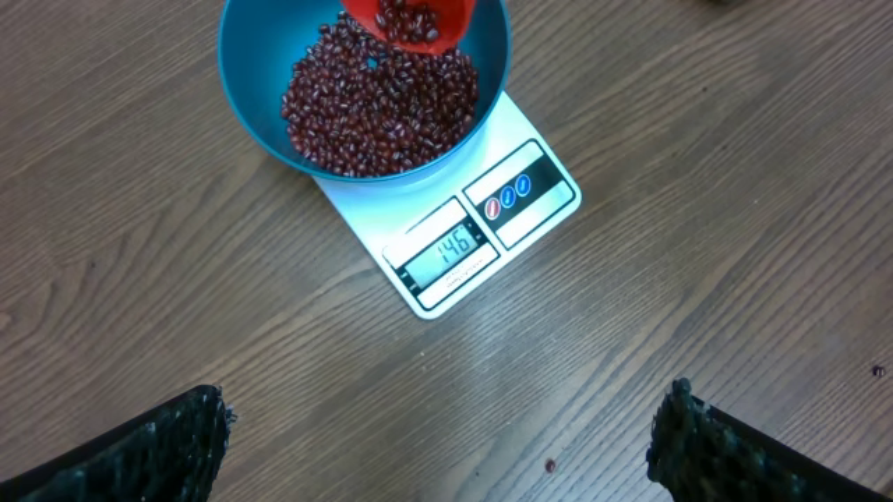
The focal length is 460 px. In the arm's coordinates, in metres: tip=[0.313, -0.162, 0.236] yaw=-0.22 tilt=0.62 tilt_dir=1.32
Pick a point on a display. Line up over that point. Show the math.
Display: at (449, 251)
Spot straight below the gripper: (440, 350)
Gap right in the image ≈ 0.005 m
Gap up in the image ≈ 0.072 m
Image right, in the arm's axes = (cos(yaw), sin(yaw)) = (cos(-0.22), sin(-0.22)) = (0.976, -0.218)
Image up, in the arm's axes = (-sin(yaw), cos(yaw)) = (0.218, 0.976)
Move = gap right × image right + gap up × image up = 0.005 × (0.976, -0.218) + 0.072 × (0.218, 0.976) = (0.021, 0.069) m
Target = tip + move = (0.313, -0.162) + (0.021, 0.069) = (0.334, -0.093) m
Length of the move = √(0.021² + 0.069²) = 0.072 m
Lined up before the move (within 0.02 m)? 0.072 ≥ 0.02, so no
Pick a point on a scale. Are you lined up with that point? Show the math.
Scale: at (487, 230)
Spot straight below the gripper: (440, 350)
Gap right in the image ≈ 0.034 m
Gap up in the image ≈ 0.087 m
Image right, in the arm's axes = (cos(yaw), sin(yaw)) = (cos(-0.22), sin(-0.22)) = (0.976, -0.218)
Image up, in the arm's axes = (-sin(yaw), cos(yaw)) = (0.218, 0.976)
Move = gap right × image right + gap up × image up = 0.034 × (0.976, -0.218) + 0.087 × (0.218, 0.976) = (0.052, 0.077) m
Target = tip + move = (0.313, -0.162) + (0.052, 0.077) = (0.365, -0.085) m
Length of the move = √(0.052² + 0.077²) = 0.093 m
Lined up (within 0.02 m)? 0.093 ≥ 0.02, so no
